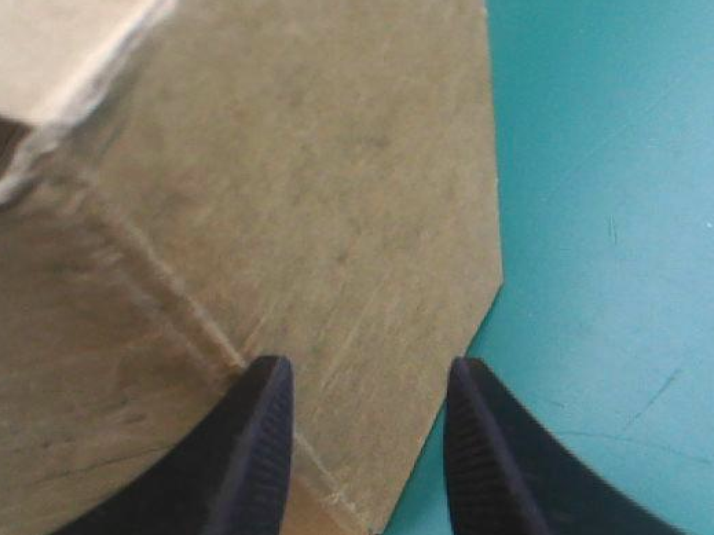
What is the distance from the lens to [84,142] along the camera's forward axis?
7.5 centimetres

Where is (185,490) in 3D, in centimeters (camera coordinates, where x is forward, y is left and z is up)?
(7.9, 1.9, -2.5)

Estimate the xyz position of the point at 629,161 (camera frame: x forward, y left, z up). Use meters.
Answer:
(0.249, -0.100, 0.039)

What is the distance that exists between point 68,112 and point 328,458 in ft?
0.387

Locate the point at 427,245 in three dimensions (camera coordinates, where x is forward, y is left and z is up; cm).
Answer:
(17.5, -1.8, 0.6)

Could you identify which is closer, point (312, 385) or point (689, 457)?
point (312, 385)

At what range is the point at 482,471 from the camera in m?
0.095

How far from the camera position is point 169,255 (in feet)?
0.306

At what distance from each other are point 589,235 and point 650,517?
181 mm

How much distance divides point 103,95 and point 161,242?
2.2 centimetres

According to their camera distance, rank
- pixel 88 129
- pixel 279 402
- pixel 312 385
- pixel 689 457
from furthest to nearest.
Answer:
pixel 689 457, pixel 312 385, pixel 279 402, pixel 88 129

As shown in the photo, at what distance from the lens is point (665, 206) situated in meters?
0.240

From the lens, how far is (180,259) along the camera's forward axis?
0.095 meters

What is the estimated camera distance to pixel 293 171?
4.39 inches

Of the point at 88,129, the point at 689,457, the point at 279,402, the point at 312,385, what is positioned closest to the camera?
the point at 88,129

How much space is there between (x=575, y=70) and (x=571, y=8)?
0.097 ft

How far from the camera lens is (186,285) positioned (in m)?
0.098

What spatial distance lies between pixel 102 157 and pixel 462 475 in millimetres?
69

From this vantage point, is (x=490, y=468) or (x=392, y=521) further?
(x=392, y=521)

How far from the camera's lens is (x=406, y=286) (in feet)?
0.567

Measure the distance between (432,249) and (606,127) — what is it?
0.116 metres

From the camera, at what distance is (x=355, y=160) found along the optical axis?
0.127m
